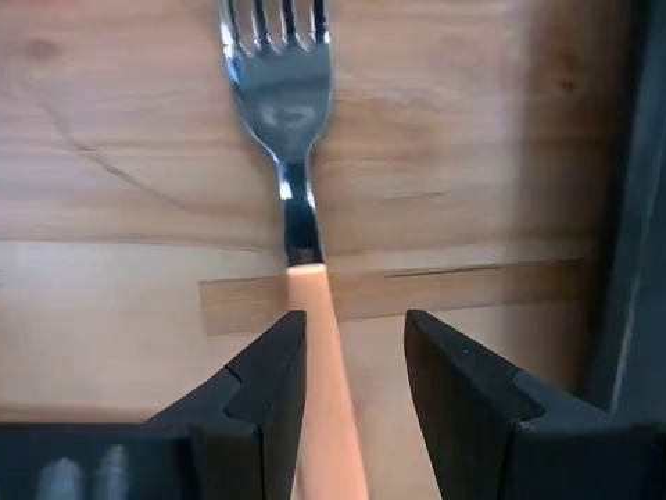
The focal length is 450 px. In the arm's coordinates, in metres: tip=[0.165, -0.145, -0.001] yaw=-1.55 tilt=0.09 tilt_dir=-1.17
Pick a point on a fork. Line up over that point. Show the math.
Fork: at (279, 71)
Spot straight below the gripper: (351, 301)
Offset right in the image ≈ -0.019 m
Offset up in the image ≈ 0.060 m
Image right, in the arm's axes = (cos(yaw), sin(yaw)) = (cos(-1.55), sin(-1.55)) = (0.021, -1.000)
Image up, in the arm's axes = (-sin(yaw), cos(yaw)) = (1.000, 0.021)
Move = offset right * image right + offset up * image up = -0.019 * (0.021, -1.000) + 0.060 * (1.000, 0.021) = (0.060, 0.020) m
Goal = tip + move = (0.165, -0.145) + (0.060, 0.020) = (0.225, -0.125) m
Distance to move = sqrt(0.060^2 + 0.020^2) = 0.063 m
Lined up before moving (within 0.02 m)? 0.063 >= 0.02, so no
